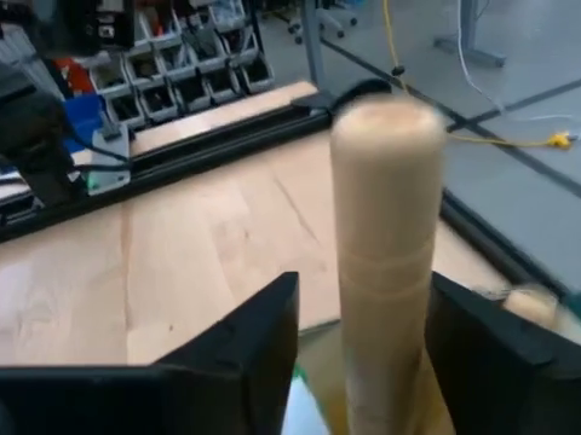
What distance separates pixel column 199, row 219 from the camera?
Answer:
About 17.5 inches.
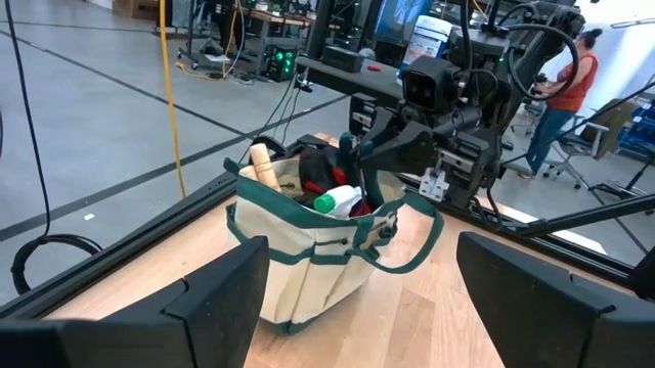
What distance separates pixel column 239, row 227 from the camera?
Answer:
About 12.5 inches.
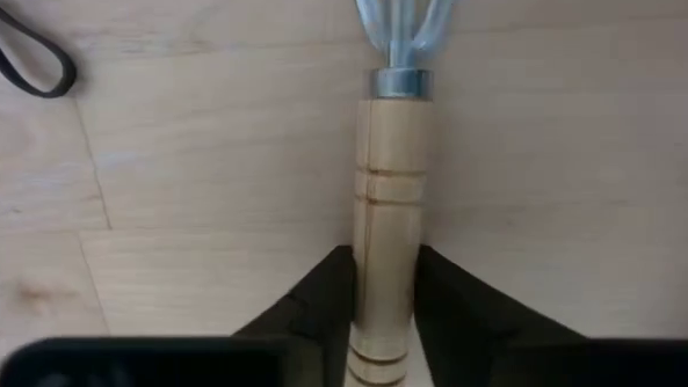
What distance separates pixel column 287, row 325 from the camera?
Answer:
About 2.4 inches.
